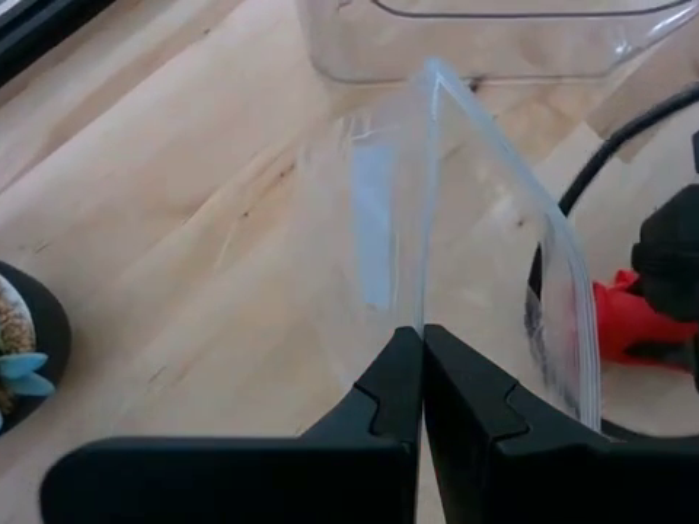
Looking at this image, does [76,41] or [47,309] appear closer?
[47,309]

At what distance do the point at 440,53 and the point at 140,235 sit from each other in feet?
0.77

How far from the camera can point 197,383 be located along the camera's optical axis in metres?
0.29

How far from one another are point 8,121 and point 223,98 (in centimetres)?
13.5

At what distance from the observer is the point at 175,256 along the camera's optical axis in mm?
305

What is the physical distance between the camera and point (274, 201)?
311 millimetres

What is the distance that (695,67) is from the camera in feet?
1.10

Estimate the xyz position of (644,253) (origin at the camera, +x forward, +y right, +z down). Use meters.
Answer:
(0.206, 0.135, -0.004)

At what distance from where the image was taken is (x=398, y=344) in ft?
0.30

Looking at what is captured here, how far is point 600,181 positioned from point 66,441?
383 mm

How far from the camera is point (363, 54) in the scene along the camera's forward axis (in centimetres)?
32.6

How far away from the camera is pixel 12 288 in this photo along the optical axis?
241 millimetres

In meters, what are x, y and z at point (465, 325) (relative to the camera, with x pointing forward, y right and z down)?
(0.311, 0.078, 0.042)

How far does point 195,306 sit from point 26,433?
121 mm

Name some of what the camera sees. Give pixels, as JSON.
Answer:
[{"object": "clear bag", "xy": [479, 235]}]

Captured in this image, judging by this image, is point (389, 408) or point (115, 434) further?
point (115, 434)

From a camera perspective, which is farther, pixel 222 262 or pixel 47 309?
pixel 222 262

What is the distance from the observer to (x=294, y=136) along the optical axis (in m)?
0.32
